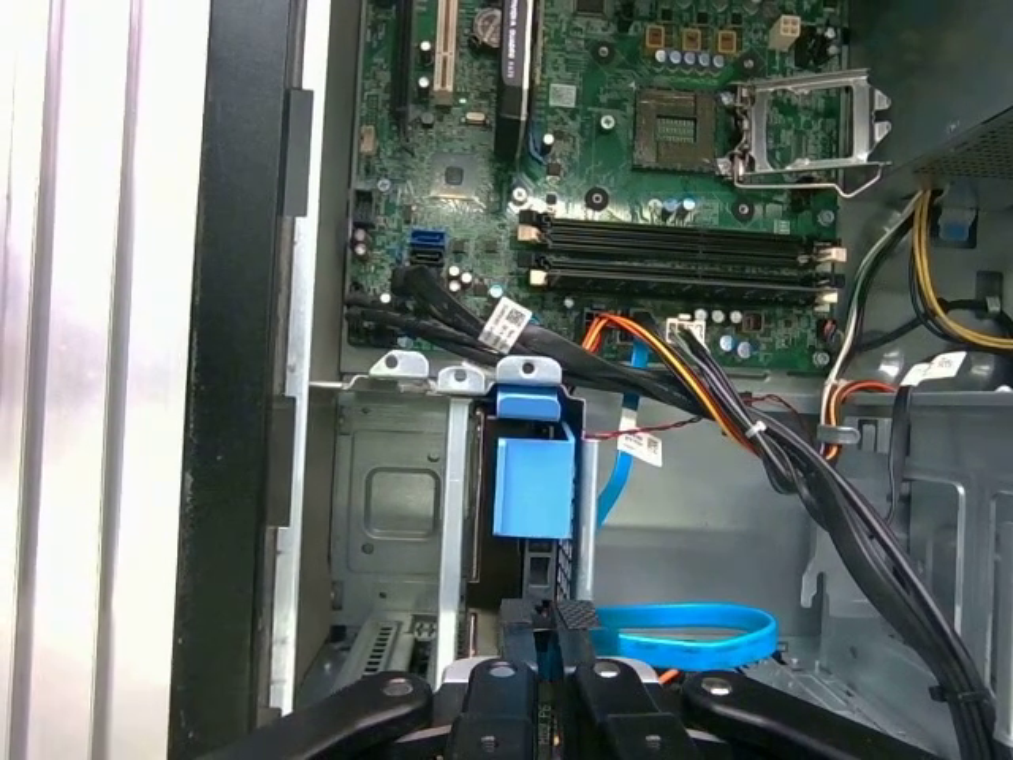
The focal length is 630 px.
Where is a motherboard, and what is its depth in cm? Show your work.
Position in the image: (546, 149)
Edges: (353, 179), (810, 186)
Apparent size = √((810 - 353)² + (186 - 179)²) = 457 px
Real size ≈ 22.3 cm
Distance from the camera = focal length · real size / apparent size = 630 · 22.3 / 457 = 30.7 cm
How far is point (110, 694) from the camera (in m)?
0.316
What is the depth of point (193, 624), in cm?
14.6
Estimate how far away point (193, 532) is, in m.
0.146
